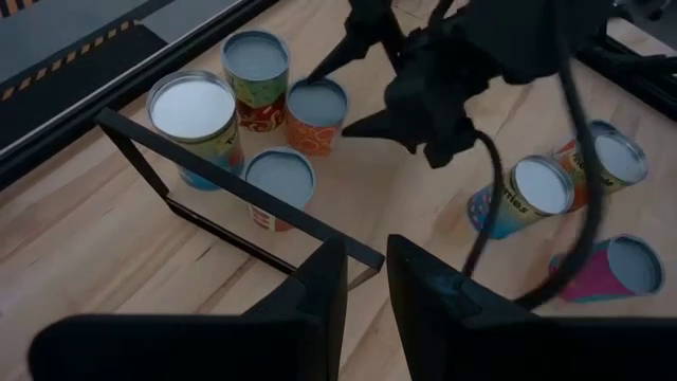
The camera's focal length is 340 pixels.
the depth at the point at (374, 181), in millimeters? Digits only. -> 433
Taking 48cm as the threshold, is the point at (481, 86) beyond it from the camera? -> No
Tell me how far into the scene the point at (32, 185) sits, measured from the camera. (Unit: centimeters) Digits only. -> 35.9
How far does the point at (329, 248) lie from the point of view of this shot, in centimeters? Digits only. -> 9.2
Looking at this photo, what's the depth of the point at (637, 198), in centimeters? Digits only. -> 50.5
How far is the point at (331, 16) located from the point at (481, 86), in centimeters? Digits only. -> 36.2
